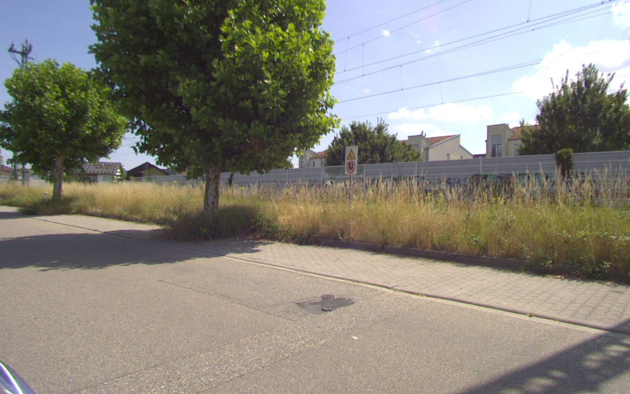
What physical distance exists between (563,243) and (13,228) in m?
18.9

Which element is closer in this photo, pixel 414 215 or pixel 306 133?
pixel 414 215

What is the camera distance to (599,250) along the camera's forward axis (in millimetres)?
6478

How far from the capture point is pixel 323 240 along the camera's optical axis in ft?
34.7

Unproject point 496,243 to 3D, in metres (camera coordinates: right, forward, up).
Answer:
(3.48, 7.63, -0.86)

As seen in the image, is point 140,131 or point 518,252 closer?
point 518,252

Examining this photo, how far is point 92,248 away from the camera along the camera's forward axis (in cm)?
1111

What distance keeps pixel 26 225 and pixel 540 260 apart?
1960cm

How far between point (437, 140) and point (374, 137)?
71.7 ft

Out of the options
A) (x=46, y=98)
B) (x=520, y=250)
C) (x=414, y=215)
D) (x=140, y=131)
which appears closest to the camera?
(x=520, y=250)

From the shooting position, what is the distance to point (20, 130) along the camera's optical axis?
22.9 meters

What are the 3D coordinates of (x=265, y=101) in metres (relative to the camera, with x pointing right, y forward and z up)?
(-1.26, 10.36, 2.37)

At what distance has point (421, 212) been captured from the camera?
9.61 m

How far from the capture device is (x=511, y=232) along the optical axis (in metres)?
7.80

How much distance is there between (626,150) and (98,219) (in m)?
29.7

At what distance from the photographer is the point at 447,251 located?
27.3 ft

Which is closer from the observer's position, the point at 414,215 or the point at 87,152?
the point at 414,215

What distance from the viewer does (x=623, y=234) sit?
6.57 metres

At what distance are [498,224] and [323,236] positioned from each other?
14.1 feet

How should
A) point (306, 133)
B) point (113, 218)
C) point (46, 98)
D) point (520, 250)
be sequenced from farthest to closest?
point (46, 98) > point (113, 218) > point (306, 133) > point (520, 250)

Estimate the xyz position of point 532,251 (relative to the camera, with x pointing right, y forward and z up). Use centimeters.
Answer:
(393, 715, -96)

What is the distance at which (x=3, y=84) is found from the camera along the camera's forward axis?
965 inches

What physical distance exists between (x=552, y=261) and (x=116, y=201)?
21.7 metres
